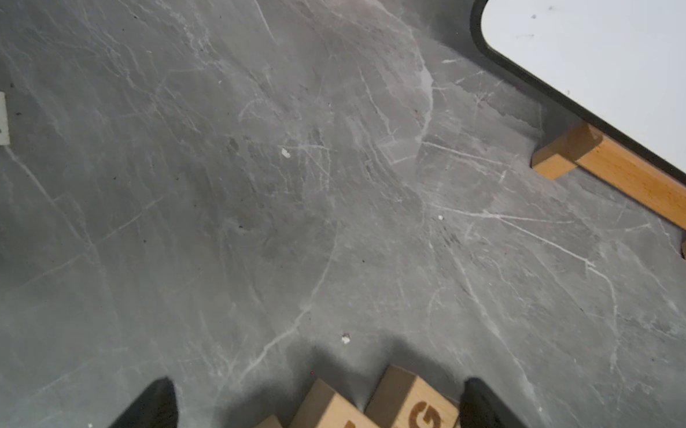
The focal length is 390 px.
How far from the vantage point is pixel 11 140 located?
0.175 m

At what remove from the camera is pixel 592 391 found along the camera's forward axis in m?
0.278

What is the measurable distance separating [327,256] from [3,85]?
181 mm

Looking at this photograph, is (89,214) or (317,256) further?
(317,256)

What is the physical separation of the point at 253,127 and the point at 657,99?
0.759ft

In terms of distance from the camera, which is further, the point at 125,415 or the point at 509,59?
the point at 509,59

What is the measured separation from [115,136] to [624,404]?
0.360 m

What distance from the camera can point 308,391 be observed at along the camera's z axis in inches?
8.27

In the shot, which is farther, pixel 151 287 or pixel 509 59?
pixel 509 59

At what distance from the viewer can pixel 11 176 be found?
17.4 cm

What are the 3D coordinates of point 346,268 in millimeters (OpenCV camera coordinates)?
(1, 29, 227)

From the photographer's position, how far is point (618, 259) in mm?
306

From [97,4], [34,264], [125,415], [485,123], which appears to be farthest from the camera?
[485,123]

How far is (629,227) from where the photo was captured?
31.5 cm

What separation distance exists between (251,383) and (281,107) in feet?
0.464

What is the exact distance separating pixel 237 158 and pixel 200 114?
31mm

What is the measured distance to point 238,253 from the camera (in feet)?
0.679

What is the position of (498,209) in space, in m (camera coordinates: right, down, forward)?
(0.105, -0.004, 0.272)

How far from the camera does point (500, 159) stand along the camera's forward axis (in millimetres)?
279

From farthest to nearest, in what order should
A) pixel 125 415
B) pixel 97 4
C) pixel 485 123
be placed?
pixel 485 123 → pixel 97 4 → pixel 125 415

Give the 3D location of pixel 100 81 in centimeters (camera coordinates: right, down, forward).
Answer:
(-12.7, -6.5, 19.2)

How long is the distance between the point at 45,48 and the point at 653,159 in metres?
0.358

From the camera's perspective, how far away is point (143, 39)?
202 millimetres
